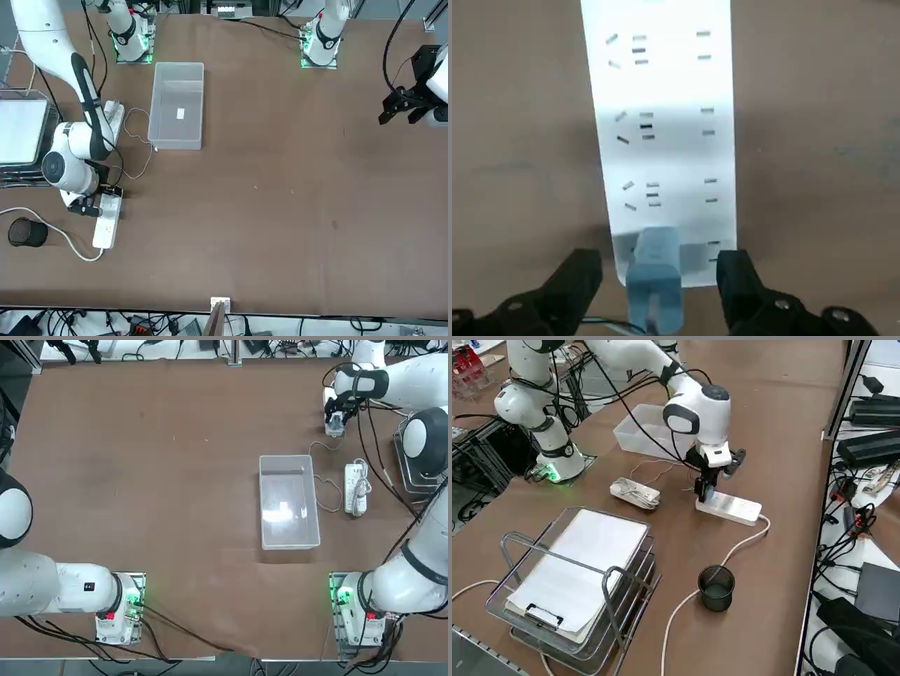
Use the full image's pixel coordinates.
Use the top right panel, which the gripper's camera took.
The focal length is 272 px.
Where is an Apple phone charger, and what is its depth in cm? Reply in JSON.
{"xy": [655, 277], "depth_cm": 13.2}
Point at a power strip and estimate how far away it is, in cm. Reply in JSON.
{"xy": [662, 127], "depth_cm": 15.7}
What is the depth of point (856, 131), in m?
0.184
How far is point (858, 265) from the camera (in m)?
0.208
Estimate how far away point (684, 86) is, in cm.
15.3
